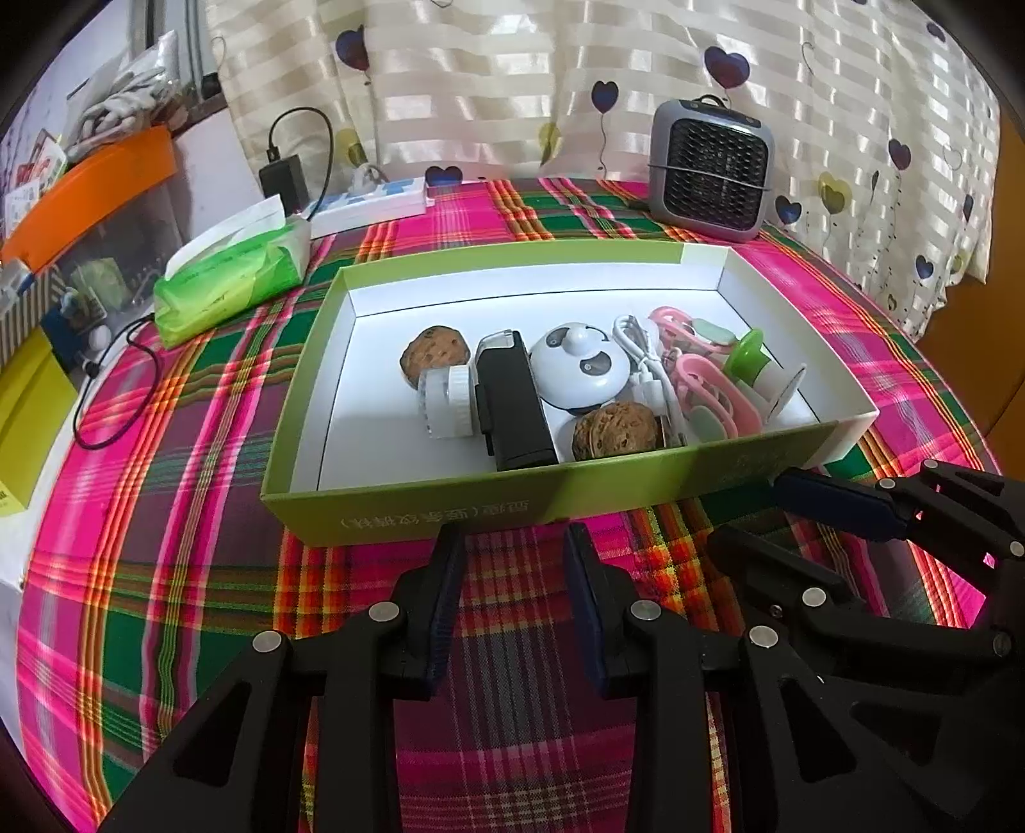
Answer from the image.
**Question:** Which half of the photo would you search to find the grey heater, left or right?
**Answer:** right

**Question:** Is the brown walnut's pixel column index in the image lower than the green tissue pack's?
**Answer:** no

**Question:** Which way would a fan aimed from the green tissue pack at the white round cap at (446,401) push the air, left or right as seen by the camera?
**Answer:** right

**Question:** If the gripper were lined up over the grey heater but meant to reach the white round cap at (446,401), which way should it shift in the image, left or right?
**Answer:** left

**Question:** Suppose we store range-from-camera for the white round cap at (446,401) and the green tissue pack. Which gets the maximum of the two ranges, the white round cap at (446,401) or the green tissue pack?
**Answer:** the green tissue pack

